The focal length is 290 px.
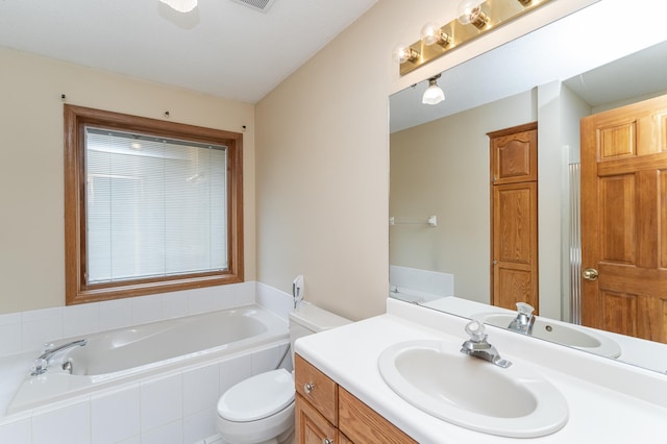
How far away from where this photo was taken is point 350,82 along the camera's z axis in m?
1.68

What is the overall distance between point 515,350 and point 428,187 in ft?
2.35

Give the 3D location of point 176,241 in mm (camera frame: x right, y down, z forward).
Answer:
(-1403, 172, 2609)

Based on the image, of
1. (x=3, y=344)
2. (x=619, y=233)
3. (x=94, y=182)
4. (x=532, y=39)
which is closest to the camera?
(x=619, y=233)

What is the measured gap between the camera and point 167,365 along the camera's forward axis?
5.48 ft

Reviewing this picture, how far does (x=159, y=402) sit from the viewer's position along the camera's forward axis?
1.62m

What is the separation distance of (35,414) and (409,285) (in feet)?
5.93

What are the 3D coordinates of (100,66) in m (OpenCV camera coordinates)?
(-1.68, -1.12, 2.11)

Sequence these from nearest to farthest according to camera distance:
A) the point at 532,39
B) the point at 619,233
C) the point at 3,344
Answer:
the point at 619,233 < the point at 532,39 < the point at 3,344

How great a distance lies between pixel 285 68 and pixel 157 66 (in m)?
0.91

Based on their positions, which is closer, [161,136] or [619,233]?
[619,233]

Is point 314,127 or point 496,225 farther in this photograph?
point 314,127

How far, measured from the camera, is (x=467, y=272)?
1.20 m

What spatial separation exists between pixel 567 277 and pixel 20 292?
301cm

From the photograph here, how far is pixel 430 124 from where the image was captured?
4.38 ft

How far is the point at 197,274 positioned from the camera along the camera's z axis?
268cm

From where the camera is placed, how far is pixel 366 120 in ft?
5.20

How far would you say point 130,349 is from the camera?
2.17 m

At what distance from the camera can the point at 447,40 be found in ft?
3.91

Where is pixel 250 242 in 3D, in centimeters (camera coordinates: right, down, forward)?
(-81, 20, 287)

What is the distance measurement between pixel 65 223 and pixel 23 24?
3.97ft

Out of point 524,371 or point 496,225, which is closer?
point 524,371

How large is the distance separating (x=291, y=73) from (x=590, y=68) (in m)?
1.87
